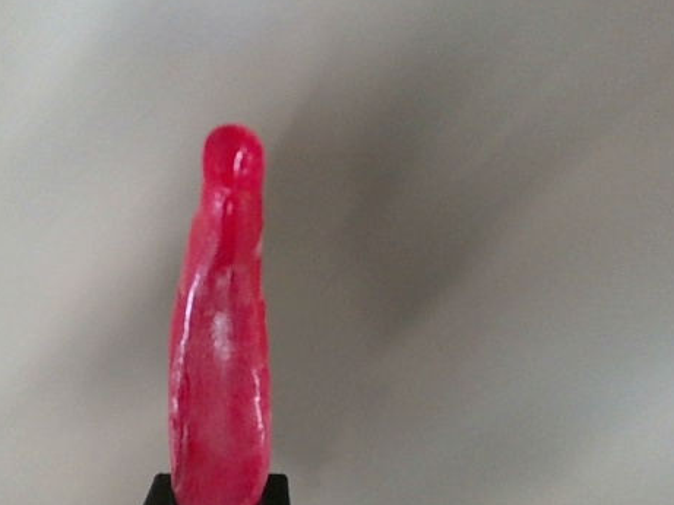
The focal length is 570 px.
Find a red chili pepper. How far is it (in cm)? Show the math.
Location: (218, 352)
Endpoints: (170, 381), (268, 381)
Span in pixels = 268 − 170 = 98 px
Physical span ≈ 2.5 cm
Distance = focal length × physical span / span in pixels = 570 × 2.5 / 98 = 14.5 cm
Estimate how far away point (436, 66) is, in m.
0.168
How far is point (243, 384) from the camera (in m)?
0.139
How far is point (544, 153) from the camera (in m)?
0.181
